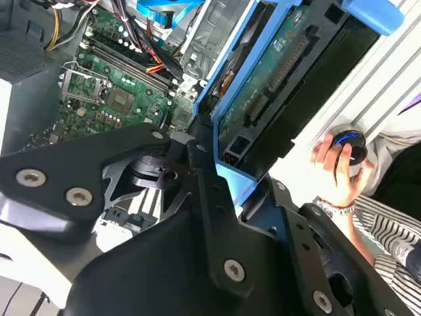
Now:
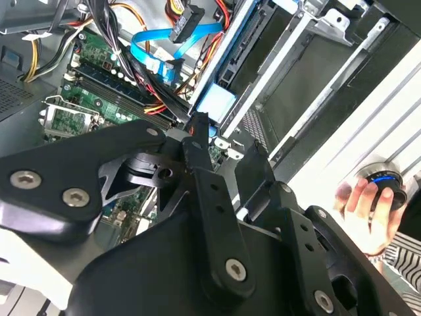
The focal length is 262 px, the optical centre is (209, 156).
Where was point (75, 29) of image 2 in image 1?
[89, 5]
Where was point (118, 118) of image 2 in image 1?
[123, 83]
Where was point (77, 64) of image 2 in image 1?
[91, 33]
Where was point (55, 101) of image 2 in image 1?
[71, 66]
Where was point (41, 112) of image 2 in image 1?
[60, 76]
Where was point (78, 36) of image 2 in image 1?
[92, 11]
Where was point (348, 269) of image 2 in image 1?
on the gripper
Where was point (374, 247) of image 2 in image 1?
[342, 199]
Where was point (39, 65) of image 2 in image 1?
[59, 36]
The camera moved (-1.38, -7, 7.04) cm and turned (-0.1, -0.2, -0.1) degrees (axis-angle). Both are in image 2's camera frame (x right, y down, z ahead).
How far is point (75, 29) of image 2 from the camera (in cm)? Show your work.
Match in image 1: (89, 5)
Lens distortion: small
Corrected for the turn = (89, 5) rotated by (0.1, 0.2, 0.1) degrees = (90, 4)
Shift in y = 4 - 29 = -25 px
Pixels from centre = 4 - 156 = -152 px
Depth = (focal length · move down - pixels from centre · move ahead) / shift = (262 · (-7) - (-152) · 7.04) / (-25) = (-1834 - (-1070.08)) / (-25) = -763.92 / (-25) = 30.6 cm
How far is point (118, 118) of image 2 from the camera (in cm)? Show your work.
Match in image 1: (123, 83)
Lens distortion: small
Corrected for the turn = (123, 83) rotated by (0.1, 0.2, 0.1) degrees = (124, 82)
Shift in y = 82 - 118 = -36 px
Pixels from centre = 82 - 156 = -74 px
Depth = (focal length · move down - pixels from centre · move ahead) / shift = (262 · (-7) - (-74) · 7.04) / (-36) = (-1834 - (-520.96)) / (-36) = -1313.04 / (-36) = 36.5 cm
